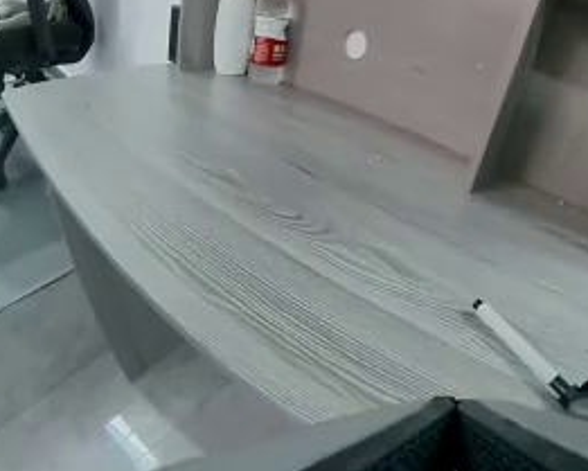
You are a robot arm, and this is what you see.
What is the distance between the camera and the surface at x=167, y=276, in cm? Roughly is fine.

24 cm or so.

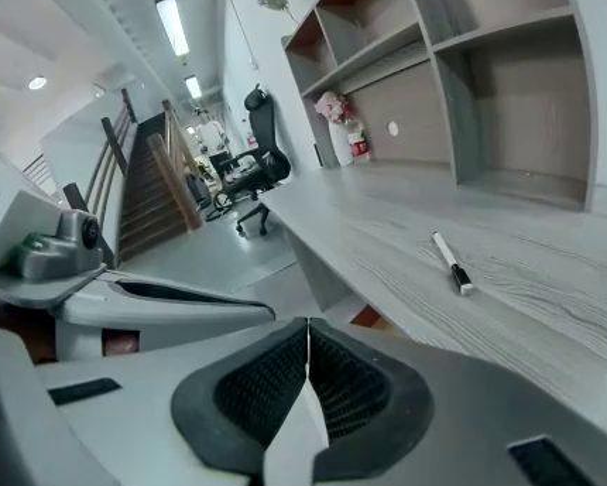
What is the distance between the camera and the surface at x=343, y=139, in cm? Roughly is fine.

79 cm or so.

